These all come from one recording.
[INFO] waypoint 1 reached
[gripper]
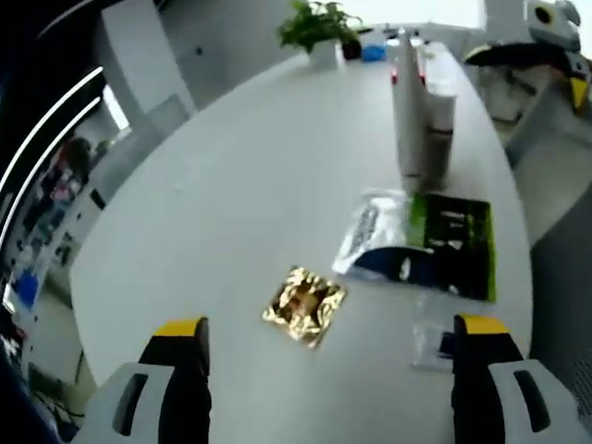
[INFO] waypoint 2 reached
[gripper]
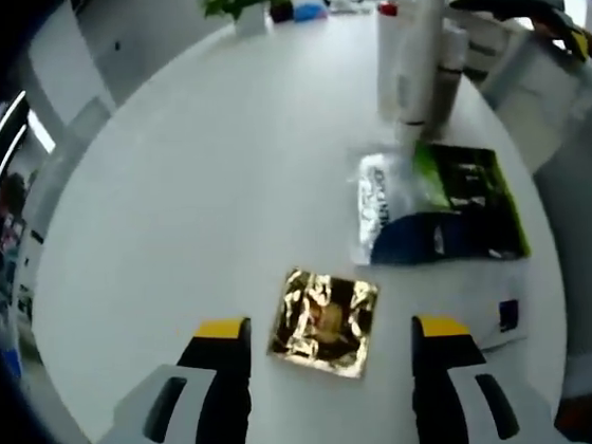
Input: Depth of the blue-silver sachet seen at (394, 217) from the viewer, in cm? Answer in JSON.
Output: {"estimate_cm": 15.4}
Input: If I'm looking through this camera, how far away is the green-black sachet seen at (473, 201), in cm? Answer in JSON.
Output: {"estimate_cm": 14.2}
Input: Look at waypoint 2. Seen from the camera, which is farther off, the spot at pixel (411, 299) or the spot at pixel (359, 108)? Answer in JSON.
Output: {"estimate": "spot at pixel (359, 108)"}
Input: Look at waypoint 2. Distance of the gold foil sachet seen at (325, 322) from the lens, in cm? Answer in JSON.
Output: {"estimate_cm": 13.4}
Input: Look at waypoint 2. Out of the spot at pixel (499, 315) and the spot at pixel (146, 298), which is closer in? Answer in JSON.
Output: {"estimate": "spot at pixel (499, 315)"}
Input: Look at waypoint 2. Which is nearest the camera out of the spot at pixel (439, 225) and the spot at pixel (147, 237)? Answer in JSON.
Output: {"estimate": "spot at pixel (439, 225)"}
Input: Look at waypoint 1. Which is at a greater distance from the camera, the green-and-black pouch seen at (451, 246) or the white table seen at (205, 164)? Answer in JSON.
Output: {"estimate": "white table"}
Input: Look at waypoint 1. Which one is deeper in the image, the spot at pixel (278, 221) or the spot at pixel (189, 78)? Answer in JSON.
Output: {"estimate": "spot at pixel (189, 78)"}
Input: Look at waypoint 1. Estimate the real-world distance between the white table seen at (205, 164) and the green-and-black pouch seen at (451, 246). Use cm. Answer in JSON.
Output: {"estimate_cm": 49.0}
